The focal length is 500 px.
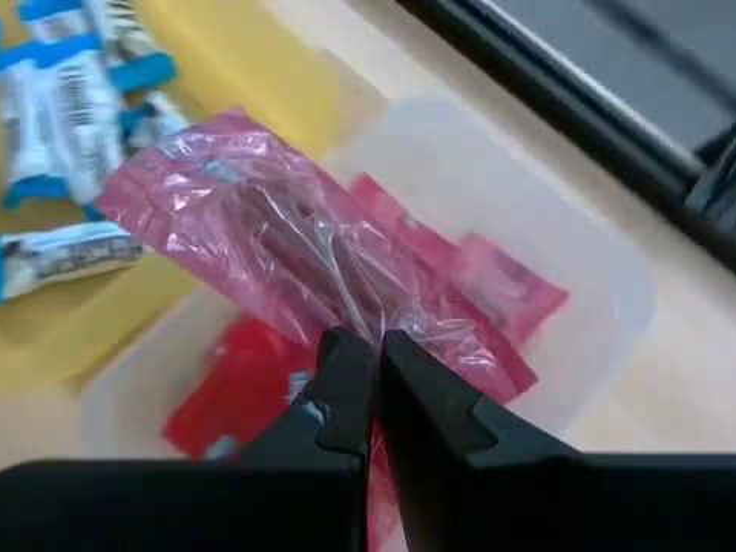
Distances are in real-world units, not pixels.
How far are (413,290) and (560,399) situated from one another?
11.5 cm

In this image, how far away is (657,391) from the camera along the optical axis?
0.25 meters

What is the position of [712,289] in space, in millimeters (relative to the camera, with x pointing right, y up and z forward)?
(174, -7, 264)

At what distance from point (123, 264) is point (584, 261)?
206 mm

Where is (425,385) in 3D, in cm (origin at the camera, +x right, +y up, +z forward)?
(0.9, -1.7, 7.9)

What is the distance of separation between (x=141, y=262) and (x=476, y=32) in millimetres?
213

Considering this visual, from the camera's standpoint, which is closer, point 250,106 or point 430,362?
point 430,362

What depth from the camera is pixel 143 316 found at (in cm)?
23.0

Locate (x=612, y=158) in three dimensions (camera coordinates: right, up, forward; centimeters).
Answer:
(12.7, 6.1, 26.9)

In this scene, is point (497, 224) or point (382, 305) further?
point (497, 224)

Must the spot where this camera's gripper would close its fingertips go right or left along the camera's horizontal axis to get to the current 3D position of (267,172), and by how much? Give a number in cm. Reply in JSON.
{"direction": "left", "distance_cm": 2.8}

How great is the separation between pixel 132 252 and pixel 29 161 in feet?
0.20

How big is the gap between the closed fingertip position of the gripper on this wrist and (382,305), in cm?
1.3

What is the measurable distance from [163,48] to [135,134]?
6.5 cm

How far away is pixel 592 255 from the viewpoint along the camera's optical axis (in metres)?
0.21

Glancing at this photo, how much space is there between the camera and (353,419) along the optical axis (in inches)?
2.62

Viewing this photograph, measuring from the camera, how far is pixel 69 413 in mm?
216

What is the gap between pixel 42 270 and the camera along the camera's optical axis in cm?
21.4

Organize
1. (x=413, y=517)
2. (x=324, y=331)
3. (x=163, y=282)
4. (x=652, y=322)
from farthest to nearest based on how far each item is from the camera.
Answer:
(x=652, y=322) > (x=163, y=282) > (x=324, y=331) > (x=413, y=517)

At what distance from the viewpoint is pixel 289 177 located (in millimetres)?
122

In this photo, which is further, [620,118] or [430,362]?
[620,118]

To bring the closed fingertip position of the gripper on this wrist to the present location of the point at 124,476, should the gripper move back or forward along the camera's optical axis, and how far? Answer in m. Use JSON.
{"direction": "back", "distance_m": 0.077}

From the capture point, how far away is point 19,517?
1.31 inches

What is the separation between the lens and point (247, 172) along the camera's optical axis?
0.12 m

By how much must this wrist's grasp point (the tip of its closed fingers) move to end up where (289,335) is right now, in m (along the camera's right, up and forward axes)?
(-0.021, 0.005, 0.002)

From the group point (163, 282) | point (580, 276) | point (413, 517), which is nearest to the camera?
point (413, 517)

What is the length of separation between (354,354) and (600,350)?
150 millimetres
